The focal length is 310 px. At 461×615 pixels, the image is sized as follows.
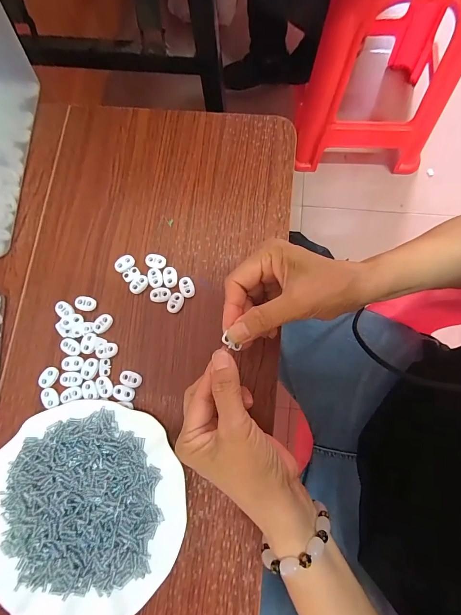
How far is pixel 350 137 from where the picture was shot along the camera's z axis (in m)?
0.860

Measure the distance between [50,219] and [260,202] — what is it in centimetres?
24.7

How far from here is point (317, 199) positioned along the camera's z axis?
0.948 m

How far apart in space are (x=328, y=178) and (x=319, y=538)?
990mm

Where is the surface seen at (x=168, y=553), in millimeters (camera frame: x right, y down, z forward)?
(-54, 215, 254)

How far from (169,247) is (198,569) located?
326 millimetres

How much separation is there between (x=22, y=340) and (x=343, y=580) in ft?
1.227

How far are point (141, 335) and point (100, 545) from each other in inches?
7.68

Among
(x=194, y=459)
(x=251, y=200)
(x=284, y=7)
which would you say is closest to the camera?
(x=194, y=459)

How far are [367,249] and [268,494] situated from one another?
807 mm

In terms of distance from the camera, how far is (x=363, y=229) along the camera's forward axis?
89.9 centimetres

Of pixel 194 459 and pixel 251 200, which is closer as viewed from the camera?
pixel 194 459

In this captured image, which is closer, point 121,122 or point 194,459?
point 194,459

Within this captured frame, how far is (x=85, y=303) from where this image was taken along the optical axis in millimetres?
340

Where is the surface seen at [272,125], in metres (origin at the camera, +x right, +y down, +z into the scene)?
(0.053, -0.219, 0.389)

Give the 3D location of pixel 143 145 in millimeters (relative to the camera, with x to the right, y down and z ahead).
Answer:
(-105, -195, 394)

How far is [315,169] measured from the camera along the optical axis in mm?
976

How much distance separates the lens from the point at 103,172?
0.391 meters

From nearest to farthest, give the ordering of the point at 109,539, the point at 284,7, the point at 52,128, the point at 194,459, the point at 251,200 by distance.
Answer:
1. the point at 194,459
2. the point at 109,539
3. the point at 251,200
4. the point at 52,128
5. the point at 284,7

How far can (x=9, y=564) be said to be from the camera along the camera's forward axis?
0.872ft

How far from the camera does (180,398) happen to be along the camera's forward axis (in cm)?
30.0

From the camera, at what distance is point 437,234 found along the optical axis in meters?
0.300
